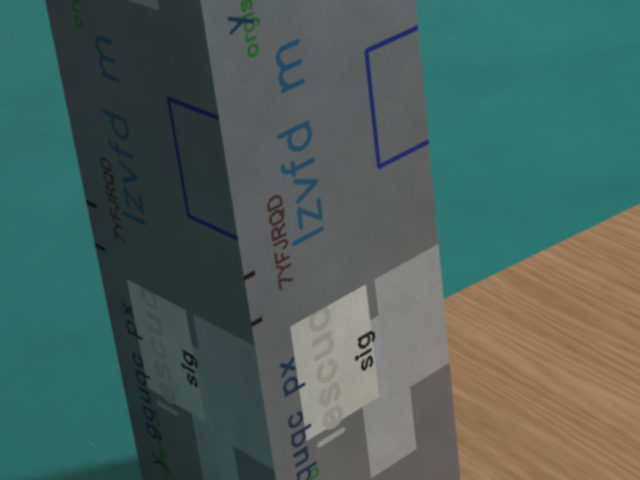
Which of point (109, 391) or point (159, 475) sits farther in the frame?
point (109, 391)

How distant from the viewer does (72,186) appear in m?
0.774

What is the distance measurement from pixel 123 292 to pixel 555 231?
23.9 centimetres

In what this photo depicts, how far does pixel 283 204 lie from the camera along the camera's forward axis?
44.8 centimetres

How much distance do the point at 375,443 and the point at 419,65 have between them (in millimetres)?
113

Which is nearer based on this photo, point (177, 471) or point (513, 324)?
point (177, 471)

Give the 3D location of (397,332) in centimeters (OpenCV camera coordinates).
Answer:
(2.2, 2.7, 49.3)

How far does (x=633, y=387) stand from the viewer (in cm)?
58.2

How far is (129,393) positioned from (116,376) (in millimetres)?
103

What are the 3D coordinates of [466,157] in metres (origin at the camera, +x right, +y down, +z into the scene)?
(0.065, -0.036, 0.753)

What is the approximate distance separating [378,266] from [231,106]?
0.078 meters

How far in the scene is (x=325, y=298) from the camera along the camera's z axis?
46.9 centimetres

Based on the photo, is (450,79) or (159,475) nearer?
(159,475)

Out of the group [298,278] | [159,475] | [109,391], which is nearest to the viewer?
[298,278]

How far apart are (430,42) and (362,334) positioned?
16.31 inches

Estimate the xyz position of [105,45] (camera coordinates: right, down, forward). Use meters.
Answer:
(-0.057, -0.051, 0.452)

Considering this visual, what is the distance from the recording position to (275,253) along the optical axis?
0.451 meters

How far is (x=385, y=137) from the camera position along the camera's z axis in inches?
18.35

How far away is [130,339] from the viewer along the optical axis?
0.511m

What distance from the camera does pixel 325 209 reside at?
0.459 m

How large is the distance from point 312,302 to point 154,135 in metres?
0.063

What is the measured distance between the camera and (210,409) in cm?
49.0

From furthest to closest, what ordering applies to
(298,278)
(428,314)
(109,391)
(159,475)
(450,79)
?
1. (450,79)
2. (109,391)
3. (159,475)
4. (428,314)
5. (298,278)
